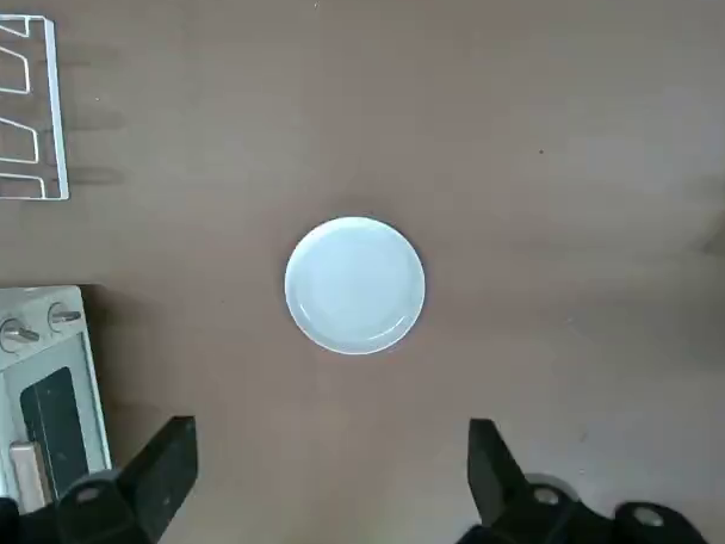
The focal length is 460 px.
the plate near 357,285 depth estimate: 62.2 cm
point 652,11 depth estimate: 55.5 cm
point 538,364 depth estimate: 63.9 cm
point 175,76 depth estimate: 59.6 cm
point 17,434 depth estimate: 50.3 cm
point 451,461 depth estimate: 67.2 cm
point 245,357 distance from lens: 65.9 cm
